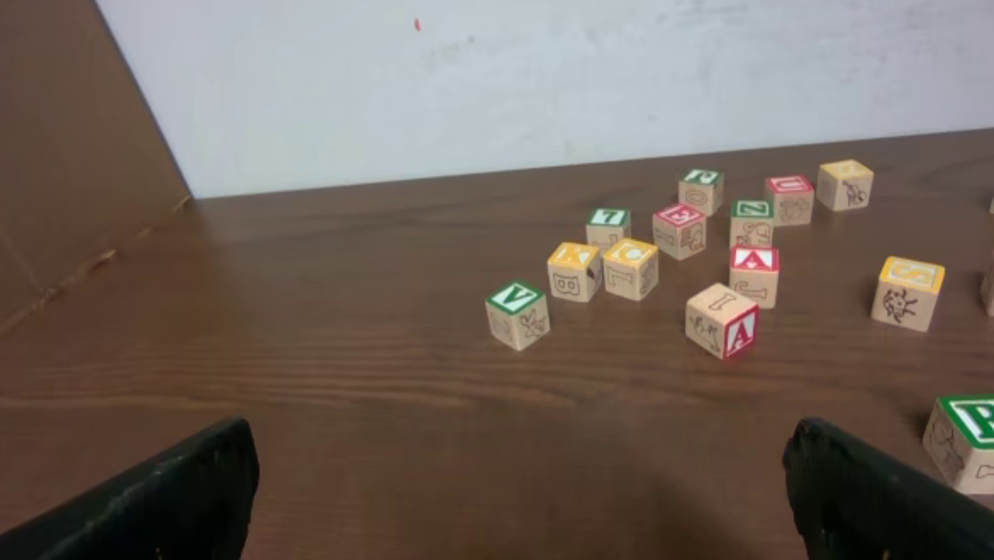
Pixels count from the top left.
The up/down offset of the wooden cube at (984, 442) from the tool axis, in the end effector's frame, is 98 millimeters down.
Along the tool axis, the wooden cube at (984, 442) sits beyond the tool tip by 100 millimeters.
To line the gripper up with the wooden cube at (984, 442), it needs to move 196 millimeters right.
